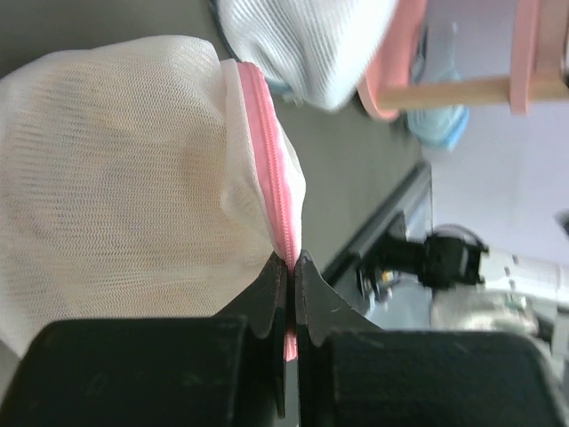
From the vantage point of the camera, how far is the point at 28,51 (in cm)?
17.1

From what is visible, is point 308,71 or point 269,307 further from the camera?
point 308,71

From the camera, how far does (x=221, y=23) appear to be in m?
0.253

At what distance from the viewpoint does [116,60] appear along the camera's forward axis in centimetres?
14.6

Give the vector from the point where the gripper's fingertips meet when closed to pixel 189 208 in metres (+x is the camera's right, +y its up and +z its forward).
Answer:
(-0.045, 0.022, 0.004)

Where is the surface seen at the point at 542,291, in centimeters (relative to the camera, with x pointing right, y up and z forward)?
(35.3, -10.7, 47.8)

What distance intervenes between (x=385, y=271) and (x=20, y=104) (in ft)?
1.777

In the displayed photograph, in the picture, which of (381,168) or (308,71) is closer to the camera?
(308,71)

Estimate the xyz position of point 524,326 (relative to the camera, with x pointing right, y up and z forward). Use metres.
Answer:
(0.522, -0.250, 0.760)

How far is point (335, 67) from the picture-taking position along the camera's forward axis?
27.1 centimetres

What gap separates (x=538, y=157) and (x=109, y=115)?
79.2 centimetres

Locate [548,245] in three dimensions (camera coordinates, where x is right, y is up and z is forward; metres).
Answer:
(0.576, -0.071, 0.763)

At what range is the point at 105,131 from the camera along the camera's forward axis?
14.7 cm

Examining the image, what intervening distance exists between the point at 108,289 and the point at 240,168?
0.078 metres

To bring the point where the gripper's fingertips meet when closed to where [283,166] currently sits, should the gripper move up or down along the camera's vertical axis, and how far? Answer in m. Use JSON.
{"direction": "up", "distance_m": 0.036}

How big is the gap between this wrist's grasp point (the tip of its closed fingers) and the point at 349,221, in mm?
358

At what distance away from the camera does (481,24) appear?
634mm

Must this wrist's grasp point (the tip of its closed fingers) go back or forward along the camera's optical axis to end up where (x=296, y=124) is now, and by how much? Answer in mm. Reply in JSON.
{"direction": "forward", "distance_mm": 212}

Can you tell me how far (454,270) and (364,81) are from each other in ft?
0.967

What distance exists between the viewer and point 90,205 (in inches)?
5.74

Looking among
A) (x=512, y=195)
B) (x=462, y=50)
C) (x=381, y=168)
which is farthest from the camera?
(x=512, y=195)

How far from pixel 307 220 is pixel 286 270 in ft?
0.937

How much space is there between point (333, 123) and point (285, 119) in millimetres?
98

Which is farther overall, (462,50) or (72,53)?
(462,50)

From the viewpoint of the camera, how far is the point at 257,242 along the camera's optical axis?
154 millimetres

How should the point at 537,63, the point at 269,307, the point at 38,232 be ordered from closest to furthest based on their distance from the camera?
the point at 269,307 < the point at 38,232 < the point at 537,63

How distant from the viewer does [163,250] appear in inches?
5.97
